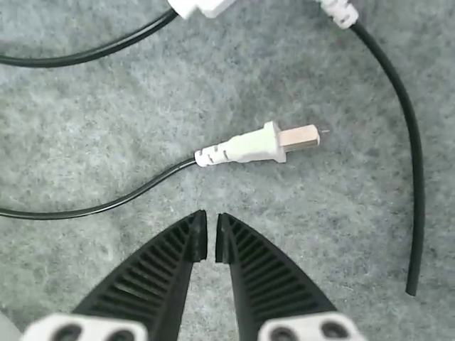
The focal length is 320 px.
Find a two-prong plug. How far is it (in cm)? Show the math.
Location: (248, 148)
Edges: (215, 144), (319, 140)
Size in the image = sqrt((319 - 215)**2 + (144 - 140)**2) = 104 px
Real size ~ 4.6 cm
Distance = focal length * real size / size in the image = 320 * 4.6 / 104 = 14.2 cm
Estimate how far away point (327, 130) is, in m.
0.15
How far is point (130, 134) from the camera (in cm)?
15.2
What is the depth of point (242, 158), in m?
0.14
